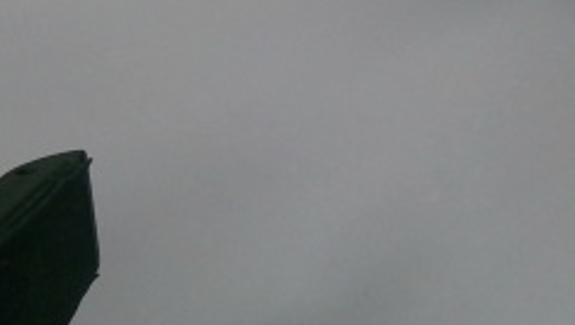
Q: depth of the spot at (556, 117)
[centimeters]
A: Estimated at 22.5 centimeters.
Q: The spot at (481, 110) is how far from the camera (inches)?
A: 8.8 inches or so.
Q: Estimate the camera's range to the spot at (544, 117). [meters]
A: It's about 0.224 meters away.
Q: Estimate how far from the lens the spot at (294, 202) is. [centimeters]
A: Around 18.1 centimeters.
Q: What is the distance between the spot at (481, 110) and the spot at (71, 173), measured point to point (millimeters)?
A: Close to 186 millimeters.
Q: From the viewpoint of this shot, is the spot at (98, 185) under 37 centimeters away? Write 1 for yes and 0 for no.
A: 1
